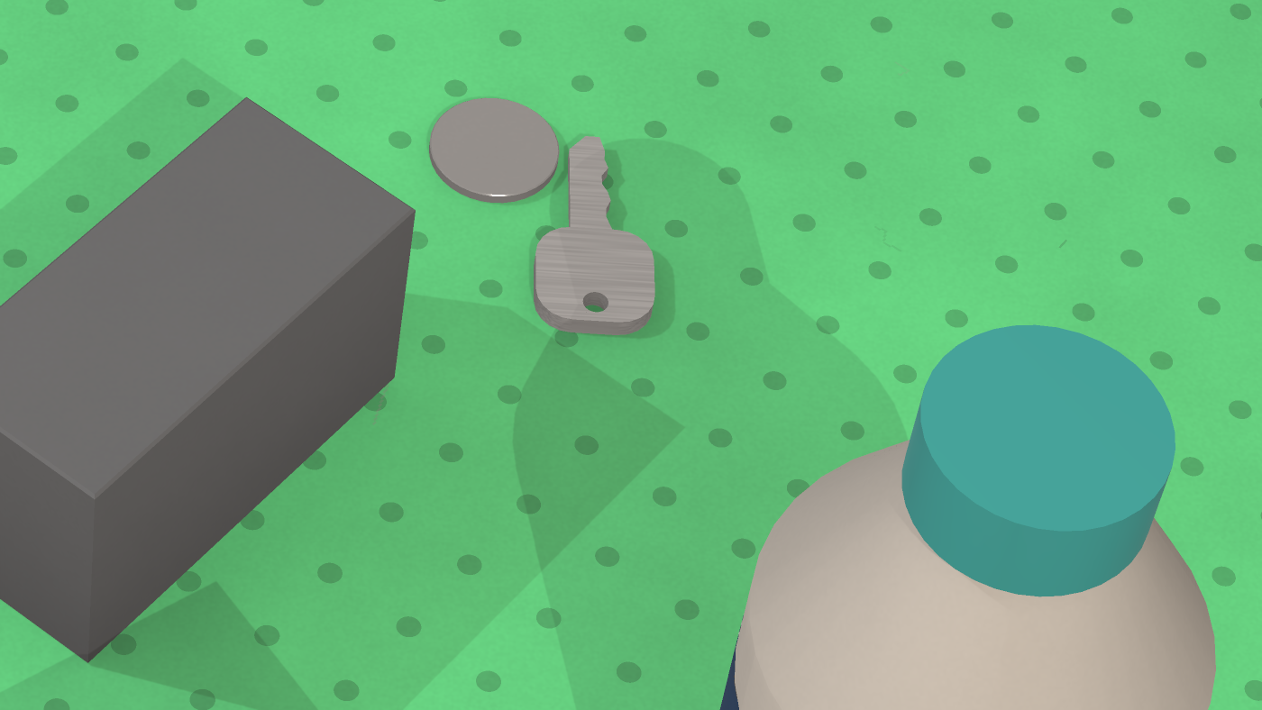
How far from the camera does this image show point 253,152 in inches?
25.40

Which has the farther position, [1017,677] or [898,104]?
[898,104]

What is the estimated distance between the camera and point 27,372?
615mm

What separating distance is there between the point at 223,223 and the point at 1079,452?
0.564 ft

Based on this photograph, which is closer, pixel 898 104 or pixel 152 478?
pixel 152 478

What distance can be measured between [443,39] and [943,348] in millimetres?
98

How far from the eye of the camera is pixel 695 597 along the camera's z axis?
0.655 metres

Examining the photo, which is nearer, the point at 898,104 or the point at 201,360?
the point at 201,360

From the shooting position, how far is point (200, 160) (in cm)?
64.3

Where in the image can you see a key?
(592, 259)

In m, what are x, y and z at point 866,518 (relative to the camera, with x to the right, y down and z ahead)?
(0.028, 0.020, 0.526)

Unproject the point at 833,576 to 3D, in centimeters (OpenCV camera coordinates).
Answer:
(2.4, 2.7, 52.8)

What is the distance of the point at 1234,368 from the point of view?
696 mm

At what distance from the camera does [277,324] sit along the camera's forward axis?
0.626 meters

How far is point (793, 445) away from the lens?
0.675m

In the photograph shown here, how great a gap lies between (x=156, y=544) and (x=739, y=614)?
0.088 m

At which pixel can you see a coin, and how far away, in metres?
(494, 150), 0.702 metres

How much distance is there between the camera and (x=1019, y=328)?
0.518m

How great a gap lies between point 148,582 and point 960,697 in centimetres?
16.1
